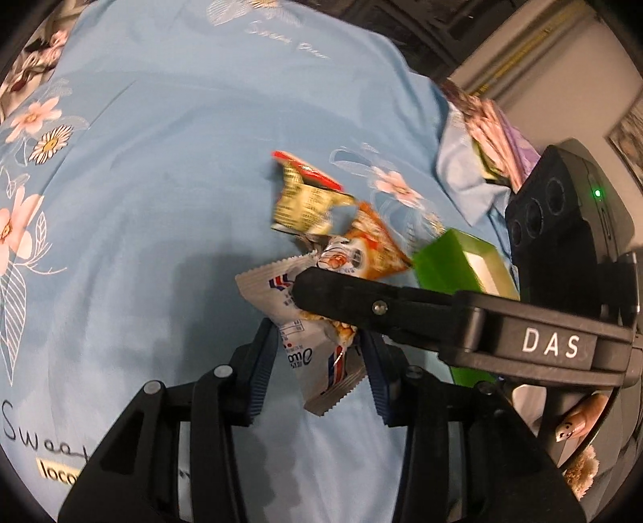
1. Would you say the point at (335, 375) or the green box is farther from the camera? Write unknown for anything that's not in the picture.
The green box
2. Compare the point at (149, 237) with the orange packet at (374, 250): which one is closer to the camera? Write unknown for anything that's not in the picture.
The point at (149, 237)
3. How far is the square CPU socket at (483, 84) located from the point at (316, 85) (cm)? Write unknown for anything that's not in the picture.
unknown
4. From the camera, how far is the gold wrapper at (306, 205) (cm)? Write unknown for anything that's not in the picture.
Roughly 21 cm
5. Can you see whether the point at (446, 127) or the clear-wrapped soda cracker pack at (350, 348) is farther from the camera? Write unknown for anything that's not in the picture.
unknown
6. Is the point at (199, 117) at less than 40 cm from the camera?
Yes
